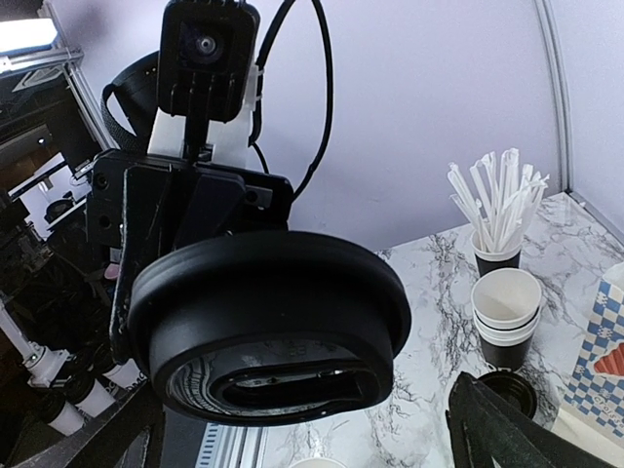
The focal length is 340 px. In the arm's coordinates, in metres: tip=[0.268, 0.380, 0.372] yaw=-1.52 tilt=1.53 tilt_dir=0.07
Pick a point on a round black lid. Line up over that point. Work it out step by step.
Round black lid: at (268, 322)
Spot straight below the gripper: (307, 402)
Error right in the picture ~ 0.006 m (as if seen from straight overhead; perspective puts the point's pixel left of the landing spot)
Error up in the picture ~ -0.005 m (as if seen from straight overhead; perspective puts the point's pixel above the landing spot)
Picture right, in the arm's axes = (cos(yaw), sin(yaw)) = (cos(-1.52), sin(-1.52)) = (0.051, -0.999)
Picture up, in the arm's axes = (-sin(yaw), cos(yaw)) = (0.999, 0.051)
Move = error right * picture right + error up * picture up = 0.006 * (0.051, -0.999) + (-0.005) * (0.999, 0.051) = (-0.005, -0.006) m
New position = tip + move = (0.268, 0.380) + (-0.005, -0.006) = (0.263, 0.374) m
Distance to move = sqrt((-0.005)**2 + (-0.006)**2) = 0.008 m
Already lined up (within 0.02 m)? 0.008 < 0.02, so yes
